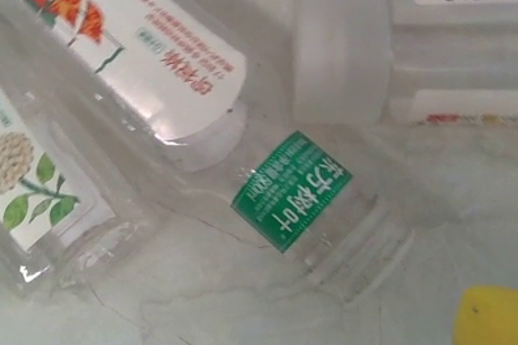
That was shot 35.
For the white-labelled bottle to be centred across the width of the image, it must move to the left.
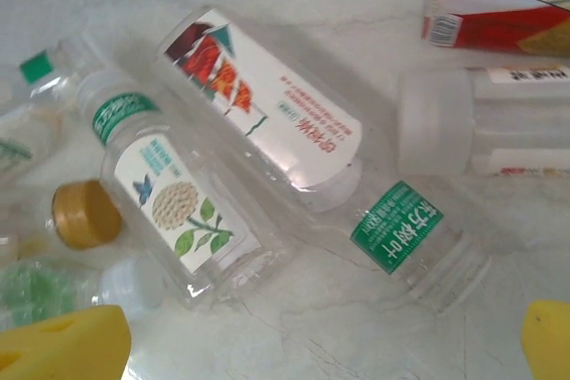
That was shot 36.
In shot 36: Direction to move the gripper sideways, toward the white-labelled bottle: right.
